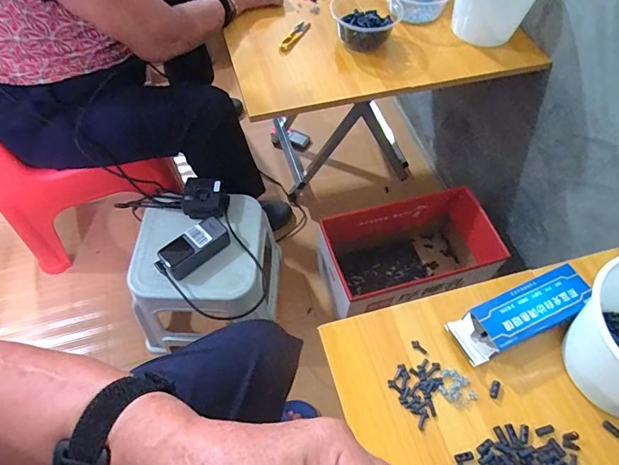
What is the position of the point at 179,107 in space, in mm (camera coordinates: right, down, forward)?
(-272, -261, 861)

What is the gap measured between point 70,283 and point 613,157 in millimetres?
1273

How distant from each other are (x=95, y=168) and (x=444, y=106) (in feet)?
3.127

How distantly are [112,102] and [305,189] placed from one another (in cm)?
59.2

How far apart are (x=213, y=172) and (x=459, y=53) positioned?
57.2 cm

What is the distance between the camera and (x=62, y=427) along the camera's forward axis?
0.234 meters

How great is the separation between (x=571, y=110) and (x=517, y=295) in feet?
1.620

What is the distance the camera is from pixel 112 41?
78.8 cm

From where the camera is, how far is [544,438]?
0.434 meters

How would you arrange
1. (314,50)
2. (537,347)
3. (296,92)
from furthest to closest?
(314,50)
(296,92)
(537,347)

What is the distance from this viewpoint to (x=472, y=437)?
43.5 centimetres

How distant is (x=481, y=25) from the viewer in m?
0.828

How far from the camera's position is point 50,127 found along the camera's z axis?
79.0cm

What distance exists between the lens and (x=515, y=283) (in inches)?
20.19

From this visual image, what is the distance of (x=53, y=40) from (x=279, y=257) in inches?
25.98

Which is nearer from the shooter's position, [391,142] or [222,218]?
[222,218]

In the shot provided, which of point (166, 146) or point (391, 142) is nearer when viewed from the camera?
point (166, 146)

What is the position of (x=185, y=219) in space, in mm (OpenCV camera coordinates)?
(-263, -28, 871)

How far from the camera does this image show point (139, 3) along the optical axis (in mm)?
712

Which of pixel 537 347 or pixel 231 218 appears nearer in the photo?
pixel 537 347

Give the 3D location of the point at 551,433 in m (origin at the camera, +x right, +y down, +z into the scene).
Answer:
(0.257, 0.213, 0.437)

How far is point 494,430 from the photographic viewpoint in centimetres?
43.9

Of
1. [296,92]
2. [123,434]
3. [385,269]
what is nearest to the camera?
[123,434]
